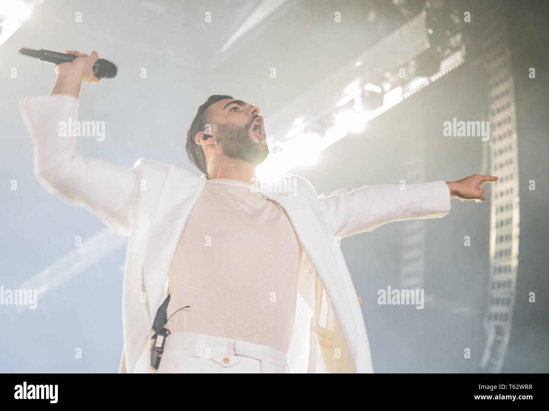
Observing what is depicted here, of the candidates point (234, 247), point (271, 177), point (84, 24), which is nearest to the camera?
point (234, 247)

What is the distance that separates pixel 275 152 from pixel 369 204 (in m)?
1.81

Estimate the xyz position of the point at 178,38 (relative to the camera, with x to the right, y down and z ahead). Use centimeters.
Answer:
(-55, -97, 290)

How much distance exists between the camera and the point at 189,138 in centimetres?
164

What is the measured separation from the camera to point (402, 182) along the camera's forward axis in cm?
298

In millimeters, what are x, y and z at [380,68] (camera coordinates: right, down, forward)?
(601, -780, 2849)

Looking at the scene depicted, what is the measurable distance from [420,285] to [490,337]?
1.57 feet

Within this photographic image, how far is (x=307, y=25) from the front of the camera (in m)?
2.92

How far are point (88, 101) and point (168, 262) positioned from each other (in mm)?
2200

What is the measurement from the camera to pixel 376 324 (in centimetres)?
308

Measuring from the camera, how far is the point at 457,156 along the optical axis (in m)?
3.01

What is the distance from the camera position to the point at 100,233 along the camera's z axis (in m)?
3.16

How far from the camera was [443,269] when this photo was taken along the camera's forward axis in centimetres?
297

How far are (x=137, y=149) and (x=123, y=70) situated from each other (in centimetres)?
47

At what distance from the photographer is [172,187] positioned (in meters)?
1.22

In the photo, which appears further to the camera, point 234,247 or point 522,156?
point 522,156

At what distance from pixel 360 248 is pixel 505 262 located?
0.83 meters

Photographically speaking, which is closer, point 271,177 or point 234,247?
point 234,247

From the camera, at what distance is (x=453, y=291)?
2.94m

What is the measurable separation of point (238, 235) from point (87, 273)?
225 cm

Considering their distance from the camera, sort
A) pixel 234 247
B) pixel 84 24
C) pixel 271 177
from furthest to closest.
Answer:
1. pixel 271 177
2. pixel 84 24
3. pixel 234 247

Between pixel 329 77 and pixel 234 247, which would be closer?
pixel 234 247

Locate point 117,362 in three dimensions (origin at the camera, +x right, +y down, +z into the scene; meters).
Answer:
(-0.97, 0.97, 3.09)
